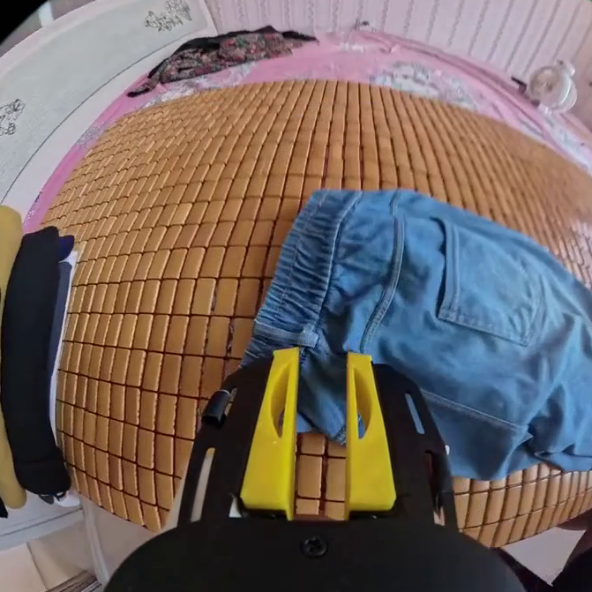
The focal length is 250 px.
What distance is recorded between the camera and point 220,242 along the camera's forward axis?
31.8cm

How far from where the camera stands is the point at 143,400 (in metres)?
0.244

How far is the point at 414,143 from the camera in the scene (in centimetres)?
39.6

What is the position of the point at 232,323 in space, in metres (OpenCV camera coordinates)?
(-0.071, 0.028, 0.271)

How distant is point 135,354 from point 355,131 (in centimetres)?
49.8

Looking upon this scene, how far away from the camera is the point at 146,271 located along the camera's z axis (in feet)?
1.028

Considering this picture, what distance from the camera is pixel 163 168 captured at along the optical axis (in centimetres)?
41.7

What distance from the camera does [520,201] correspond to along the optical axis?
34.2 centimetres

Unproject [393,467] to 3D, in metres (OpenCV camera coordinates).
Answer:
(0.028, 0.049, 0.057)

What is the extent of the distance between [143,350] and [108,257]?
0.188m

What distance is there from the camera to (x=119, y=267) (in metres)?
0.326

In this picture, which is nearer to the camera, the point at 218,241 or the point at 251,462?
the point at 251,462

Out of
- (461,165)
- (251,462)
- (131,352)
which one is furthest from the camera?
(461,165)

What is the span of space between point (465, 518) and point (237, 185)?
1.740 feet

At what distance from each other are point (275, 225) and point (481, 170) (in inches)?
16.02

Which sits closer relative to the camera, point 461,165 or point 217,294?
point 217,294

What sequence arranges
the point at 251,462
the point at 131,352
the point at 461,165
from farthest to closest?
1. the point at 461,165
2. the point at 131,352
3. the point at 251,462

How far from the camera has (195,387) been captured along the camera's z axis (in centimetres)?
24.3

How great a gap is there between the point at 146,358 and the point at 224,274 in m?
0.138

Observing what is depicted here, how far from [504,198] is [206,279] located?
1.662 ft

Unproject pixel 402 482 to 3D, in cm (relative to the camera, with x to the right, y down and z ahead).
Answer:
(3.0, 5.1, 5.2)

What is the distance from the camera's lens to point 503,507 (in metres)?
0.147

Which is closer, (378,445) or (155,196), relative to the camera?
(378,445)
